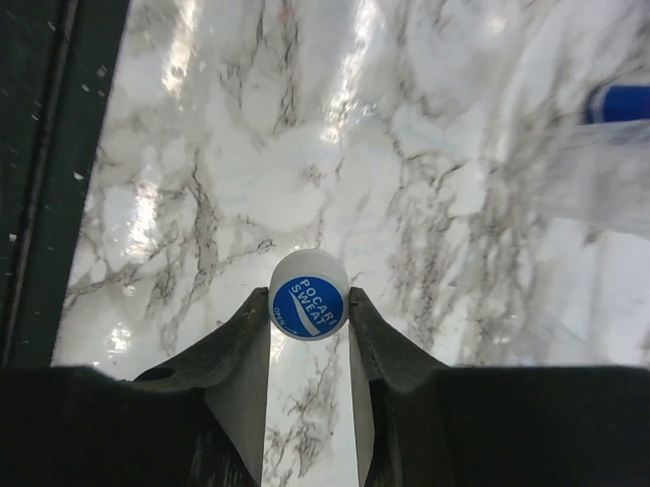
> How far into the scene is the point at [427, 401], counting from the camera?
38 millimeters
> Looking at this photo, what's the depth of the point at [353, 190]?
291 millimeters
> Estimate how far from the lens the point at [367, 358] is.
84 millimeters
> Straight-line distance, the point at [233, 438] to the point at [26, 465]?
44 millimeters
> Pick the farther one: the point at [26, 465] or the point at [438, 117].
the point at [438, 117]
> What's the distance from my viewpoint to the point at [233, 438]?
69 millimeters
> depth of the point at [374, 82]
277 millimeters
